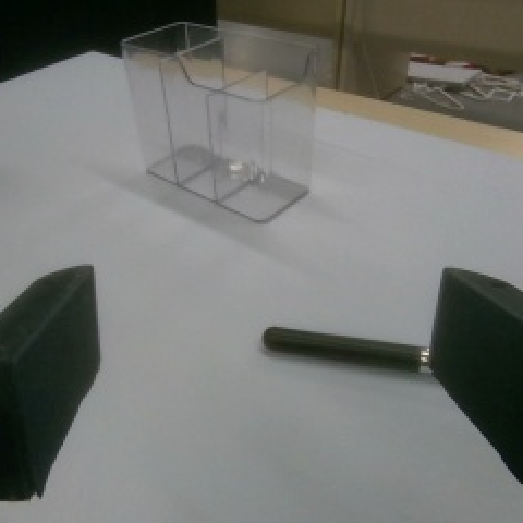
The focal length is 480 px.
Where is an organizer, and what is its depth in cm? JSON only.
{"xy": [216, 151], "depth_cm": 31.3}
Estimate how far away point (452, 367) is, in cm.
9.3
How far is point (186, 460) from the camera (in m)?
0.201
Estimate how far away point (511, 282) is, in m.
0.268
